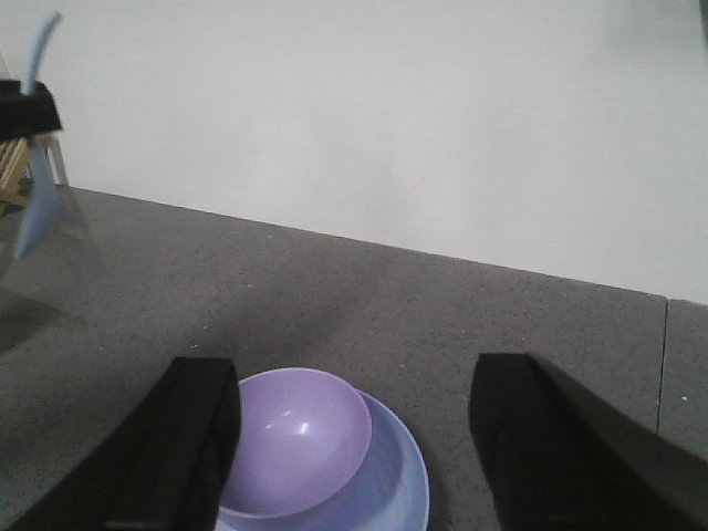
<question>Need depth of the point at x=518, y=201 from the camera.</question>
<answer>63.6 cm</answer>
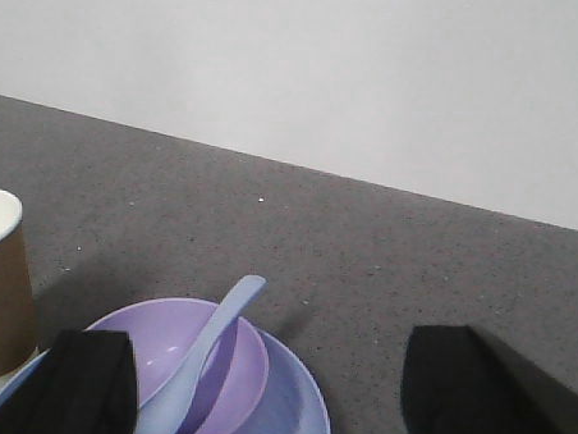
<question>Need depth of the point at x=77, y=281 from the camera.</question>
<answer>56.9 cm</answer>
